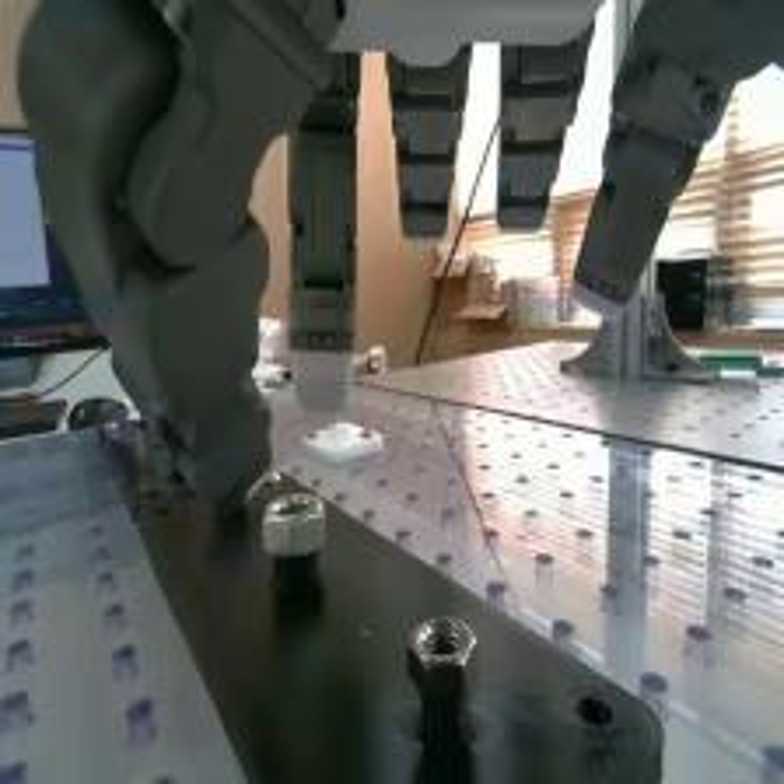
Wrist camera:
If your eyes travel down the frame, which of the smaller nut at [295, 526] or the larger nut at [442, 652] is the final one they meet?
the larger nut

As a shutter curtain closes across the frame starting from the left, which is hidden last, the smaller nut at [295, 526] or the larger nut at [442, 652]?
the larger nut

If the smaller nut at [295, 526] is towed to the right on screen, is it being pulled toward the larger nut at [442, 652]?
yes

